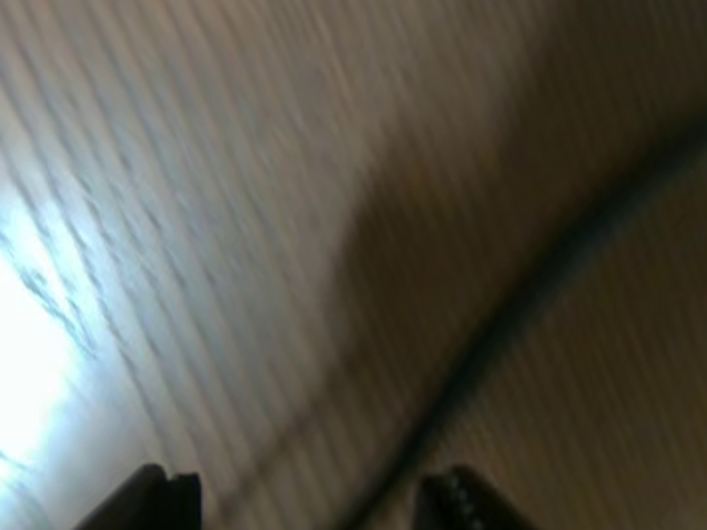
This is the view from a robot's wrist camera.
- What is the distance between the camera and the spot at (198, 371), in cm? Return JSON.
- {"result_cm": 16.7}
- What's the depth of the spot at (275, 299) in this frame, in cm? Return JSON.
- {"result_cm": 16.6}
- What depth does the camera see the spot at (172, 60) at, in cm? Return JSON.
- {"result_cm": 15.2}
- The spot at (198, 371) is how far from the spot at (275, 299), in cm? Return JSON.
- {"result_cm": 2.8}
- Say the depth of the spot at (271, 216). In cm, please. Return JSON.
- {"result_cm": 16.2}
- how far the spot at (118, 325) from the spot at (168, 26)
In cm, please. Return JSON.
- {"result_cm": 7.4}
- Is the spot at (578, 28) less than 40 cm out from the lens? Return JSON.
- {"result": true}
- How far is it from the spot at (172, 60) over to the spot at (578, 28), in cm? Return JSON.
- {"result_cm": 10.0}
